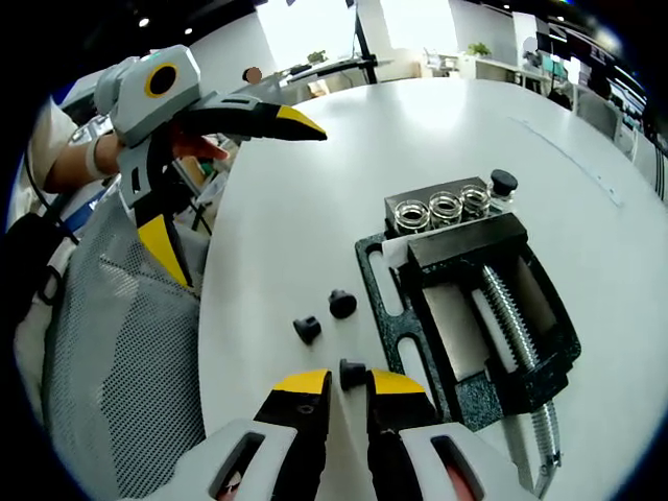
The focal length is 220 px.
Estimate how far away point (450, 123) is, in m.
0.289
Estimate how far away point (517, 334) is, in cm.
8.2
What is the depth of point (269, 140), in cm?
41.0
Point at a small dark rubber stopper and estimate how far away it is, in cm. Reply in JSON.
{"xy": [341, 302], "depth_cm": 14.4}
